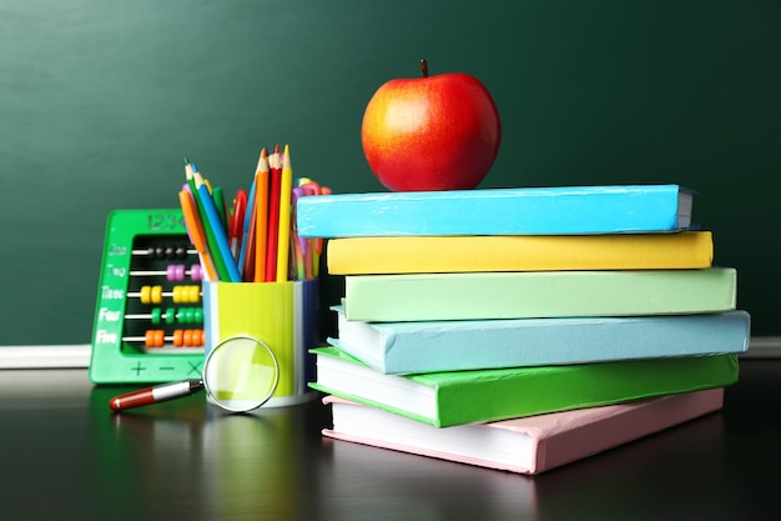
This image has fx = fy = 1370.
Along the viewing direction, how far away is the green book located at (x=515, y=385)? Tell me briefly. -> About 0.748 m.
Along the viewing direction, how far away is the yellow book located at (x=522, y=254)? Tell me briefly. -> About 0.779 m.
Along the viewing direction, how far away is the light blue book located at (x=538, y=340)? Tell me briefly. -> About 0.764 m.
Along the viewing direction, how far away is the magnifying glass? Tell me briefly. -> About 0.903 m.
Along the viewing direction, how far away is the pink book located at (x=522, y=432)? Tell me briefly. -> About 0.724 m.
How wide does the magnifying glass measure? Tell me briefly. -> It measures about 0.041 m.
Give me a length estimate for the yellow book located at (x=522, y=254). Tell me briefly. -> Approximately 0.219 m.
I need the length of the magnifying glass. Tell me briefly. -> It comes to about 0.115 m.
